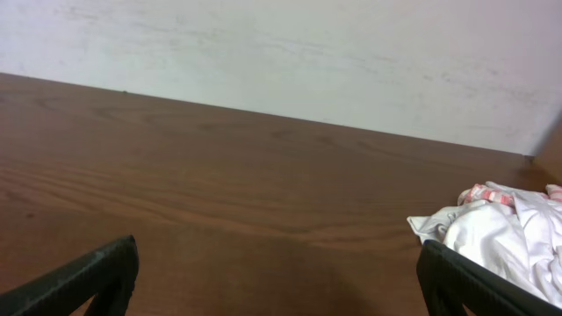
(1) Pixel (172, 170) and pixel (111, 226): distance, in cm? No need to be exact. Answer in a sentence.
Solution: The actual distance between pixel (172, 170) and pixel (111, 226) is close to 12 centimeters.
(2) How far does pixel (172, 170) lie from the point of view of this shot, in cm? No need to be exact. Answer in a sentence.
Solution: The z-distance from the camera to pixel (172, 170) is 40 centimeters.
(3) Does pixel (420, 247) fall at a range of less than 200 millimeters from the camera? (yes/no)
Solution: No.
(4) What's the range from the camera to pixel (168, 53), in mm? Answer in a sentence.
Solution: Pixel (168, 53) has a depth from the camera of 561 millimeters.
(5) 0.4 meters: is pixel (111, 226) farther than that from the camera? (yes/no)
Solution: No.
